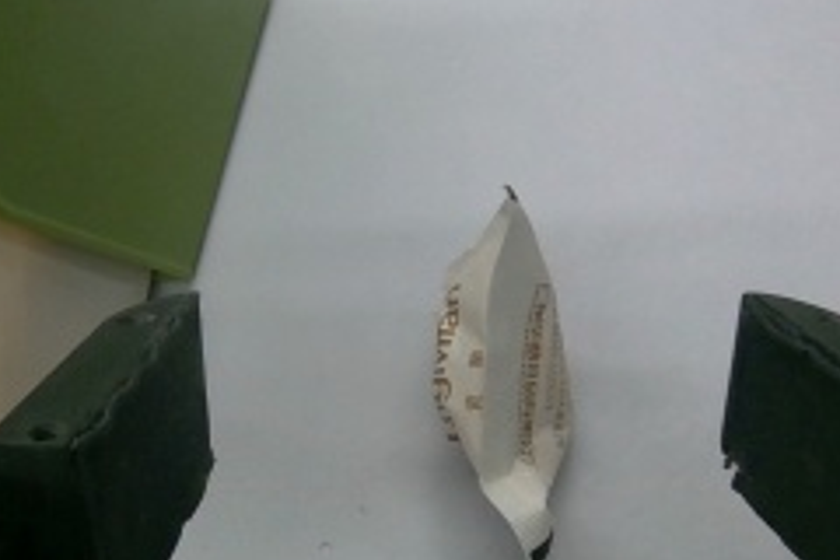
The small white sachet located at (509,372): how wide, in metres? 0.027 metres
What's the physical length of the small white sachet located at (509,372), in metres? 0.054 metres
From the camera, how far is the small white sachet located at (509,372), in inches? 5.3 inches
